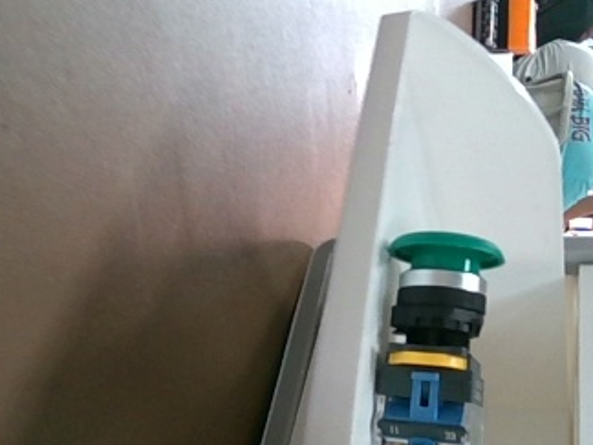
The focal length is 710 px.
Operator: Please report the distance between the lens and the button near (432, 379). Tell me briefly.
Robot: The button near (432, 379) is at a depth of 7.7 inches.
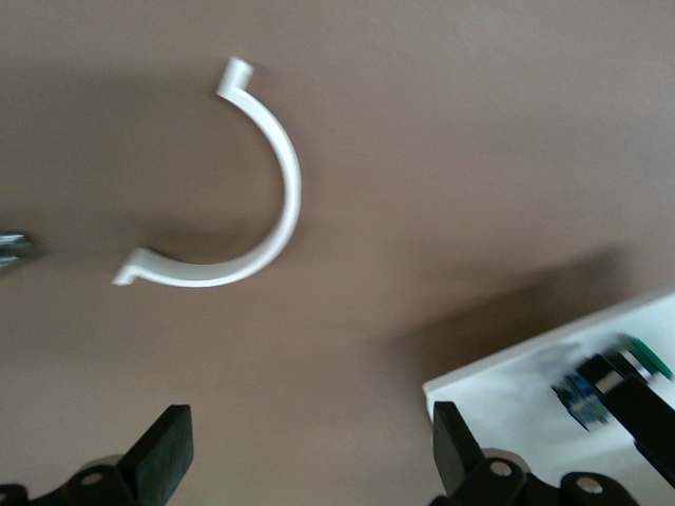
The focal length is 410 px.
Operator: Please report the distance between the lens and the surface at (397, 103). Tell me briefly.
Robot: The surface at (397, 103) is at a depth of 11.9 inches.
